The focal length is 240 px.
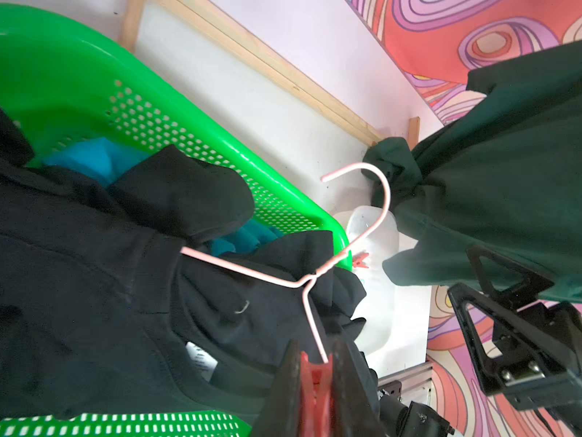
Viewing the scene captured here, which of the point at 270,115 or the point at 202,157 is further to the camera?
the point at 270,115

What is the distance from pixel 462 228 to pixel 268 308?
1.158 ft

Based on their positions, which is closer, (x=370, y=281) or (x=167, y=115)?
(x=167, y=115)

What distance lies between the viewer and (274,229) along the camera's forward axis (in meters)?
0.317

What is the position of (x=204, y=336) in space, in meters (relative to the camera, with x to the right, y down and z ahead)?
(-0.061, 0.080, 0.184)

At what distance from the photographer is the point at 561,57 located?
368 mm

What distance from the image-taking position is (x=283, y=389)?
6.9cm

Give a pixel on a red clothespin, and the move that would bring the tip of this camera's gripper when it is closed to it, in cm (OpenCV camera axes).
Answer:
(314, 390), offset (-0.1, 0.2, -1.7)

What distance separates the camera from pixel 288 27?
0.388 metres

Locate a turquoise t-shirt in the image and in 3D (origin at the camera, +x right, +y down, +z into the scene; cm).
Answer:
(94,161), at (-14.4, -4.0, 19.4)

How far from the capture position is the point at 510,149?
376mm

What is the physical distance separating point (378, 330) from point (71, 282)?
474mm

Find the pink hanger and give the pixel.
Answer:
(306, 279)

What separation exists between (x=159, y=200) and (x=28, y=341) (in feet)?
0.353

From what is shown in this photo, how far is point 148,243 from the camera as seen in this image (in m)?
0.167

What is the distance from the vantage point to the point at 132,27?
0.249m

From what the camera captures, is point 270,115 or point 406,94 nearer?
point 270,115

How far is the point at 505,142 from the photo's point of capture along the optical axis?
0.387 metres

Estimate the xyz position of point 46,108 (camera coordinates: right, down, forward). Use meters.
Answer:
(-0.187, -0.080, 0.206)

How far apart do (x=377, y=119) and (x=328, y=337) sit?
0.472 meters
